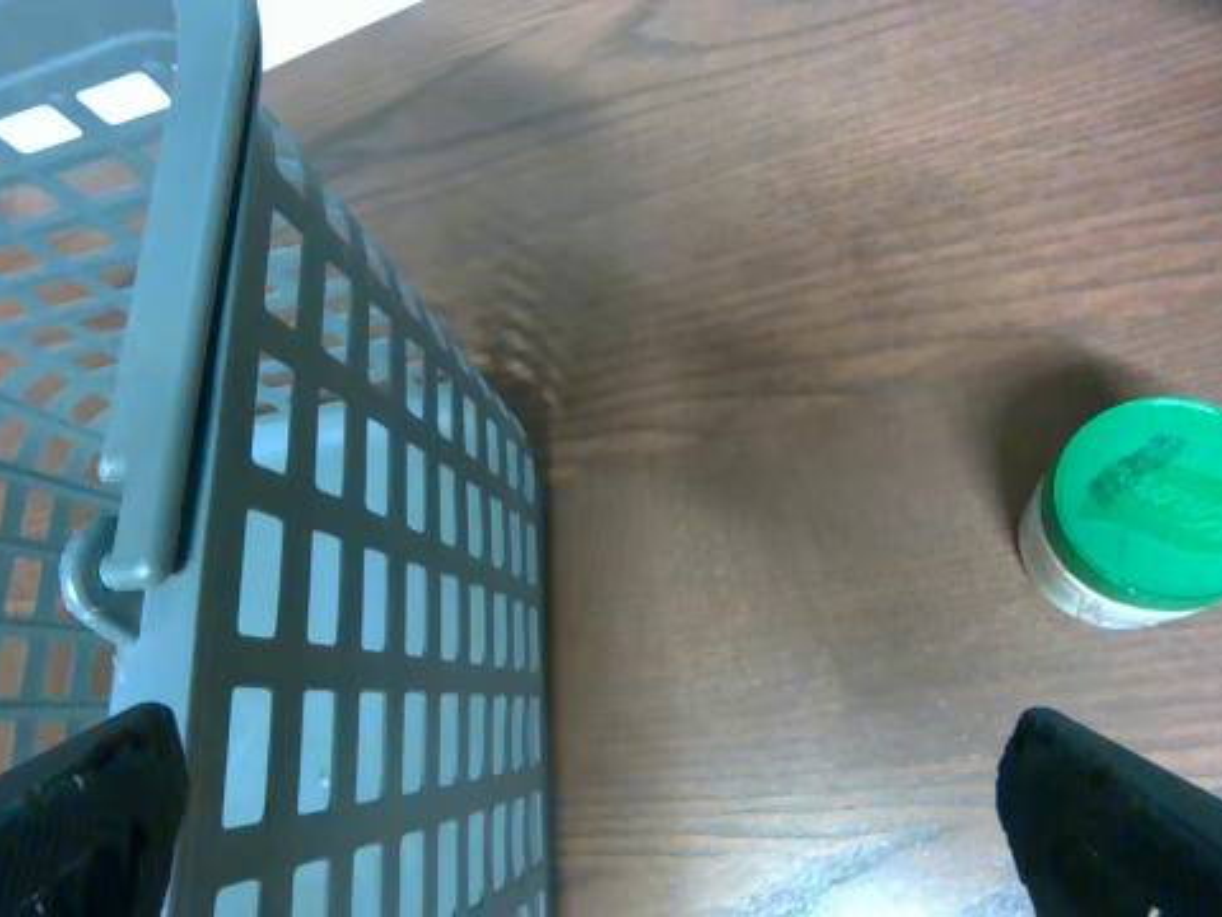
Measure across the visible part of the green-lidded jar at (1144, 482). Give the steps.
Real size ≈ 6.5 cm
Opposite edges: (1117, 409), (1193, 611)
Size in the image = √((1193 − 1117)² + (611 − 409)²) = 216 px
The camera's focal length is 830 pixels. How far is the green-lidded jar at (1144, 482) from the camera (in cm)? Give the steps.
Depth = focal length × real size / size in the image = 830 × 6.5 / 216 = 25.0 cm
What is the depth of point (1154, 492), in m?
0.25
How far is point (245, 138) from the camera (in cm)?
15.6
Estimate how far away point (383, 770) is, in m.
0.21
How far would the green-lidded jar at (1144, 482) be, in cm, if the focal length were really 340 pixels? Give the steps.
Depth = focal length × real size / size in the image = 340 × 6.5 / 216 = 10.2 cm
